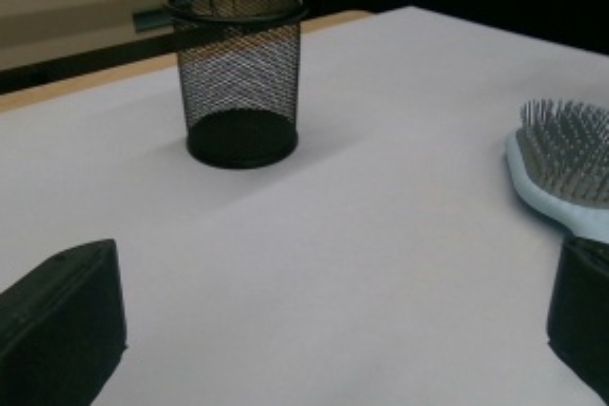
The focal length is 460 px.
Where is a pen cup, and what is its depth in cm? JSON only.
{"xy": [235, 24], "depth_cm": 25.8}
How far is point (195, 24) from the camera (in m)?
0.26
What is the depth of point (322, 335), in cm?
20.7
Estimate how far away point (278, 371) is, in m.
0.19
